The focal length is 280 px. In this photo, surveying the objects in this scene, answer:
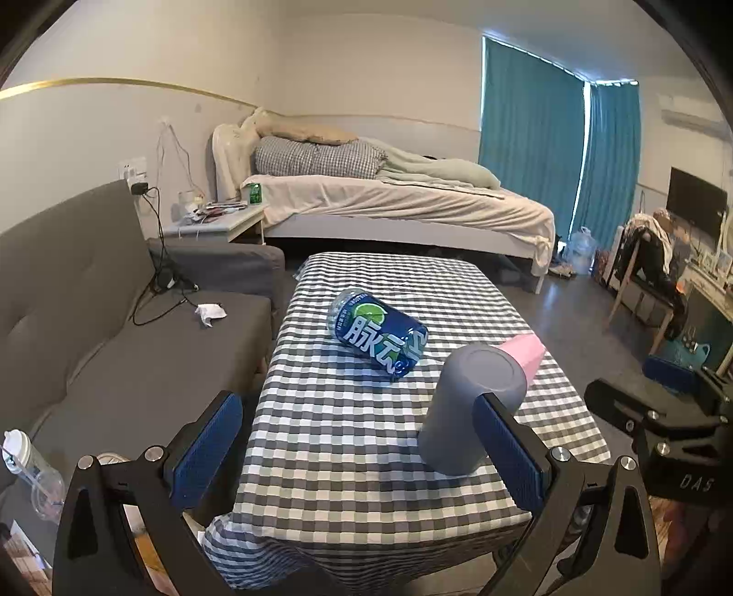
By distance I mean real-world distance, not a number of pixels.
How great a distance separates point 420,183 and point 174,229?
1.471m

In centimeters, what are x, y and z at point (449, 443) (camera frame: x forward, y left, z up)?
(19.5, -7.3, -10.1)

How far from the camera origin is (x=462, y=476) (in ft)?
0.686

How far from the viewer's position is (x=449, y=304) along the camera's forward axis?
1.537ft

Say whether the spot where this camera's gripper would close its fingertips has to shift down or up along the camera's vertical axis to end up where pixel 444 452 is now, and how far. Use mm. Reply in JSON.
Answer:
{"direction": "down", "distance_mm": 77}

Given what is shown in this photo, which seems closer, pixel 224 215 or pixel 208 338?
pixel 208 338

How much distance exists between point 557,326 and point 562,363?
37.5cm

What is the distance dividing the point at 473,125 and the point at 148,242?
123.33 inches

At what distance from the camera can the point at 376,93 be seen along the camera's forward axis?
89.34 inches

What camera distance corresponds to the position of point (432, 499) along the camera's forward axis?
19.1cm

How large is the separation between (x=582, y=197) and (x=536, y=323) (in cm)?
269.4

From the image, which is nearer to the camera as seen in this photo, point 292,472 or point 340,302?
point 292,472

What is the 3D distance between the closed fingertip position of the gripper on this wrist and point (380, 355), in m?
0.166

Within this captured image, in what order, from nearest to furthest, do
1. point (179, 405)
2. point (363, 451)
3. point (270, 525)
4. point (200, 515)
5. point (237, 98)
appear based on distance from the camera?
point (270, 525) → point (363, 451) → point (200, 515) → point (179, 405) → point (237, 98)

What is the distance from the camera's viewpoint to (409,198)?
1465 mm

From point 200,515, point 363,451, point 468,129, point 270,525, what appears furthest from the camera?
point 468,129

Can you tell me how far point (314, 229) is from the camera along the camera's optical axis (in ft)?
5.084

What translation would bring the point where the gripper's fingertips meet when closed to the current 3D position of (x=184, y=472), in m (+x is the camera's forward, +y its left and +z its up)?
(-0.072, 0.047, -0.009)

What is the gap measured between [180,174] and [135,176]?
0.352 meters

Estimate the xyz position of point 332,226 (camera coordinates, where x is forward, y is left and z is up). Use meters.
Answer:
(1.542, 0.130, 0.492)

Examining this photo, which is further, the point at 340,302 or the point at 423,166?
the point at 423,166

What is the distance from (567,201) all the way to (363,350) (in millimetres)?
3874

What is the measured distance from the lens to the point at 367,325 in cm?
30.7

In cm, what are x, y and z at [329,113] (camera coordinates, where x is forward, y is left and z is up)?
(239.6, 27.7, 208.7)

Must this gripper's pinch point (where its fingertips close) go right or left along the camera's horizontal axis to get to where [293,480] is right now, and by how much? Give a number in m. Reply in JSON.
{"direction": "left", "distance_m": 0.052}

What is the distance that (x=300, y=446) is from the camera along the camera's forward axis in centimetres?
23.4

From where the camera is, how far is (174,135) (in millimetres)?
943
